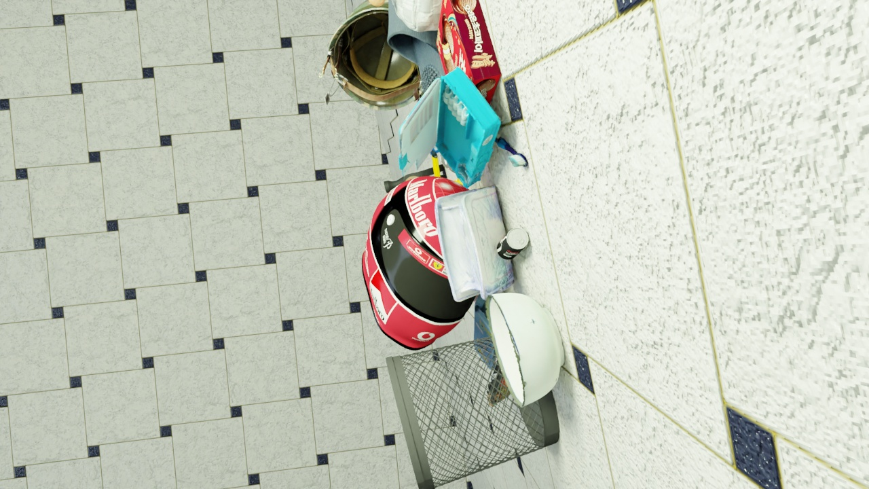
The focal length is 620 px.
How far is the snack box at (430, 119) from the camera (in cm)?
129.1
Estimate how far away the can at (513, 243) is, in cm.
86.7
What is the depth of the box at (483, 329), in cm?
118.5
